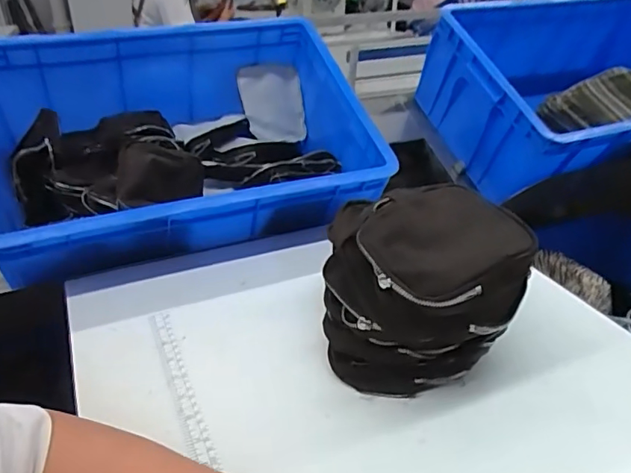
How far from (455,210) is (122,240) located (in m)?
0.381

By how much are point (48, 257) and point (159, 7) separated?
172.1 cm

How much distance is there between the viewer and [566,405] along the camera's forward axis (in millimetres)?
468

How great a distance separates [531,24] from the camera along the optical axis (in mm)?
1087

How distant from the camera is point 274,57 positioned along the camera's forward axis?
897mm

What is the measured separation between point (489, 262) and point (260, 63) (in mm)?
620

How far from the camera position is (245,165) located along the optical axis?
0.802 m

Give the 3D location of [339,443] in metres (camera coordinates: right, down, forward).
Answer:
(0.019, 0.171, 0.433)

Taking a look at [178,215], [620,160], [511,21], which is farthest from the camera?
[511,21]

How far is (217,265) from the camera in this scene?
64.1cm

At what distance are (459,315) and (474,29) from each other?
0.814m

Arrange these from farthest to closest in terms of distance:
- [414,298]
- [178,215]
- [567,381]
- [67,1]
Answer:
1. [67,1]
2. [178,215]
3. [567,381]
4. [414,298]

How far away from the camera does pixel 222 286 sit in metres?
0.604

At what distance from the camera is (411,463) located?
0.422 metres

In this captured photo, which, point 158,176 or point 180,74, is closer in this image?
point 158,176

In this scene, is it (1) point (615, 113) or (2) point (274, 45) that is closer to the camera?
(2) point (274, 45)

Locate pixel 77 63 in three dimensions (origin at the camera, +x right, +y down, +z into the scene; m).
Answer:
(-0.358, -0.261, 0.771)

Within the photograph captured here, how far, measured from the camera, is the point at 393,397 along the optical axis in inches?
18.32

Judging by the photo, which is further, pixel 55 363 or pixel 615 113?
pixel 615 113

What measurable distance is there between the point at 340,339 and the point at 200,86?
53.5cm

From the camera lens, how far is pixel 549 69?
46.56 inches

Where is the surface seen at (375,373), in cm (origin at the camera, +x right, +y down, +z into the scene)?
(5.4, 12.3, 47.4)

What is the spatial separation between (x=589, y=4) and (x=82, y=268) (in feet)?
3.577
